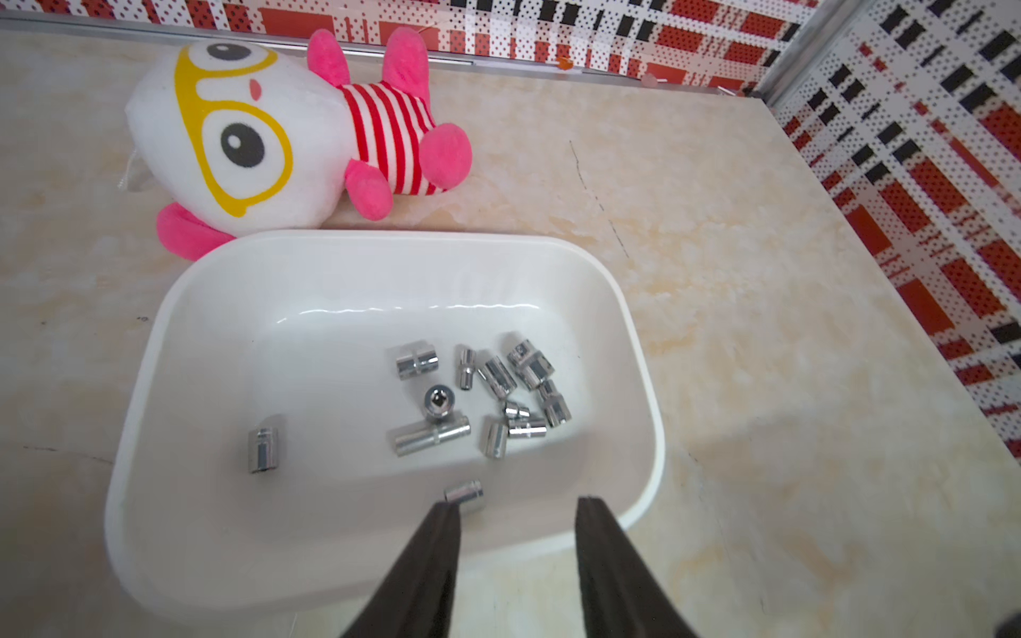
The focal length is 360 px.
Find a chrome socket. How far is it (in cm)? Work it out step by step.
Location: (494, 373)
Endpoints: (486, 362), (509, 394)
Apparent size = sqrt((509 - 486)^2 + (394 - 362)^2) = 39 px
True size ≈ 2.6 cm
Distance from the camera = focal length * true size / apparent size = 360 * 2.6 / 39 = 24.0 cm
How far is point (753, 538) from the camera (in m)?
0.256
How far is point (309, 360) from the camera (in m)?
0.230
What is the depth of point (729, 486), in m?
0.269
